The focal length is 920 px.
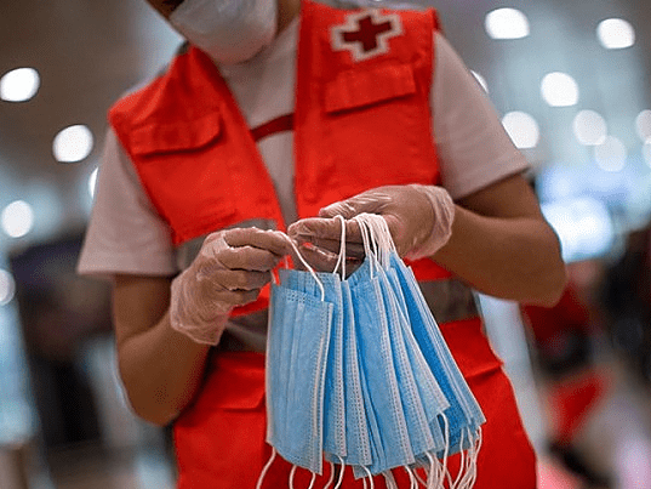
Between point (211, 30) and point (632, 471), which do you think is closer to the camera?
point (211, 30)

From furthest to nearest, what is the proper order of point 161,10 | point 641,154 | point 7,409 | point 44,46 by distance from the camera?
1. point 7,409
2. point 641,154
3. point 44,46
4. point 161,10

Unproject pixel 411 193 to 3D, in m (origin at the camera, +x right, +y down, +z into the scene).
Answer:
(0.10, -0.06, 1.05)

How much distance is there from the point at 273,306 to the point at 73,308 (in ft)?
25.1

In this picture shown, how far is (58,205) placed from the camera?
8.66ft

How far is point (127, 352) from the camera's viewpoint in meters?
1.25

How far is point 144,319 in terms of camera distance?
1.28 meters

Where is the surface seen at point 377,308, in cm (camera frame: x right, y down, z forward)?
(6, 7, 98)

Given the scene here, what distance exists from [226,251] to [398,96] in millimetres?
344

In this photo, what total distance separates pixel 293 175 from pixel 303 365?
299 mm

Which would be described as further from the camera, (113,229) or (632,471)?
(632,471)

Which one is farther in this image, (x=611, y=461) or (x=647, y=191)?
(x=611, y=461)

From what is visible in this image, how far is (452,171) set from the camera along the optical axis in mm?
1215

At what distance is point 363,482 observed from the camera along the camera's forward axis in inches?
43.3

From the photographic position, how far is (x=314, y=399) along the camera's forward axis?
1.00 meters

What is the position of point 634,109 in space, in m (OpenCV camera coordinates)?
(0.99, -0.43, 2.94)

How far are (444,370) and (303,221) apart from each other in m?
0.23

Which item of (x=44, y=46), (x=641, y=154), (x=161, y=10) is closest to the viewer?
(x=161, y=10)

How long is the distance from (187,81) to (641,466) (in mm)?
3822

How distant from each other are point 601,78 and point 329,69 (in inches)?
73.5

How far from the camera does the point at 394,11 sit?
1.26 meters

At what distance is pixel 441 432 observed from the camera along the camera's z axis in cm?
100

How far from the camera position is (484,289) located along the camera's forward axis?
118 centimetres
